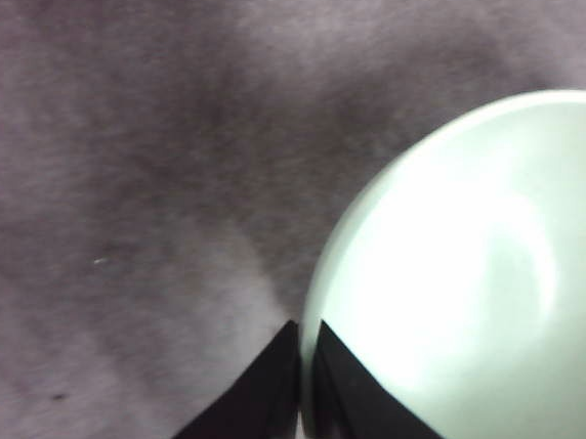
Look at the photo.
The depth at the bowl at (483, 284) is 16.0 cm.
Along the camera's viewing axis, the spot at pixel (153, 225) is 15.7 cm out.
The range from the camera to the spot at pixel (558, 6) is 17.4 cm.
